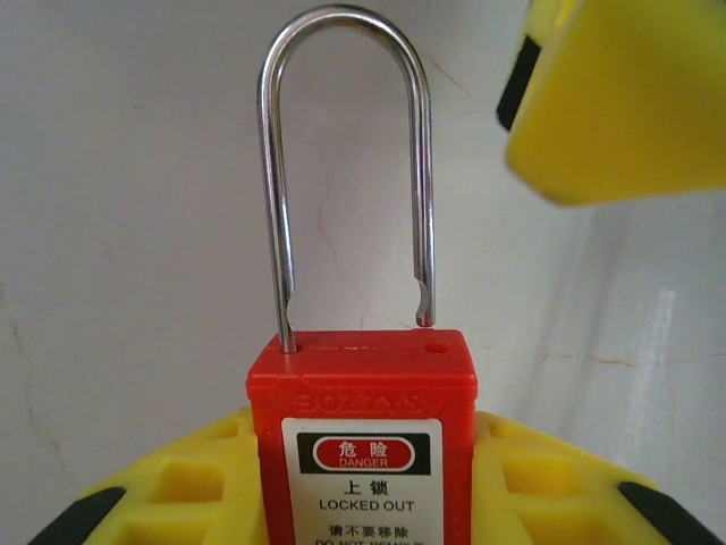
**Question:** Please report the distance between the lens and the point at (691, 290). (Unit: inches)
**Answer:** 7.7

**Question:** Which object, the point at (520, 499) or the point at (703, 257), has more distance to the camera?
**Answer:** point at (703, 257)

**Question:** Is the point at (159, 405) out past 17 inches from the camera?
**Answer:** no

**Question:** Where along the depth axis is the point at (447, 369), counting from the camera? (Unit: inches)
**Answer:** 2.9

**Question:** How far is the point at (665, 437) from me, looking through this camera? (Unit: inches)
**Answer:** 7.2

**Question:** What depth does the camera see the point at (96, 319) at? (Unit: inches)
**Answer:** 8.8

**Question:** distance from the point at (703, 257) to the point at (159, 405)? (Unit: inches)
**Answer:** 10.2

**Question:** What is the direct line distance between the point at (520, 499) and the point at (691, 290)? (Unit: inches)
**Answer:** 7.3

